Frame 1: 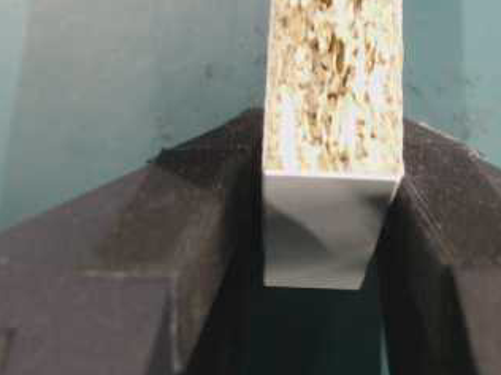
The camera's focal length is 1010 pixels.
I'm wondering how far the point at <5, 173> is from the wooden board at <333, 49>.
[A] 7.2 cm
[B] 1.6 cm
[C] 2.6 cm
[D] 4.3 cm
[A] 7.2 cm
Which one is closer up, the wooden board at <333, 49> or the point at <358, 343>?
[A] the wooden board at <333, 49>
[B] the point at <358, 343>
[A] the wooden board at <333, 49>
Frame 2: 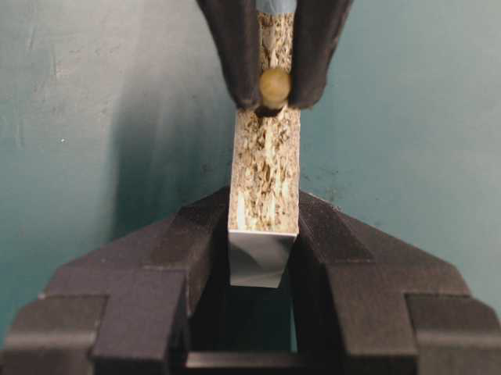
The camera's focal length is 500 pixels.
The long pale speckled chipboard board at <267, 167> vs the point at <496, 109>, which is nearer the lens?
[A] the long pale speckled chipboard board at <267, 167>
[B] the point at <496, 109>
[A] the long pale speckled chipboard board at <267, 167>
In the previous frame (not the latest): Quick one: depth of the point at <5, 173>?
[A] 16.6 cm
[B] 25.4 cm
[A] 16.6 cm
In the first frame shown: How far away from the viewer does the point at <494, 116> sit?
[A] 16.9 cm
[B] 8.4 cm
[A] 16.9 cm
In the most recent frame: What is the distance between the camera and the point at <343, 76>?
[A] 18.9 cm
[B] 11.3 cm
[A] 18.9 cm
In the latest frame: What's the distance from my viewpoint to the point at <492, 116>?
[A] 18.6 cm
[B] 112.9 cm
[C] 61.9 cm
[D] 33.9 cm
[A] 18.6 cm
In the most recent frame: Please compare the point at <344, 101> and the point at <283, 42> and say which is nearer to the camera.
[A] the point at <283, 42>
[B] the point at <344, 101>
[A] the point at <283, 42>
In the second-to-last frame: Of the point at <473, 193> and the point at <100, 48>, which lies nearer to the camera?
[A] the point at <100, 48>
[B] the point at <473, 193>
[B] the point at <473, 193>
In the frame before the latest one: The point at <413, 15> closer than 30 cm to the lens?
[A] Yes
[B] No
[A] Yes
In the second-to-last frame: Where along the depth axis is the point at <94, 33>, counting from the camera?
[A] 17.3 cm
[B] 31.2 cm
[A] 17.3 cm
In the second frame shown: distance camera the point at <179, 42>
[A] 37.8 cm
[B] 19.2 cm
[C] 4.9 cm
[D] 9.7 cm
[B] 19.2 cm
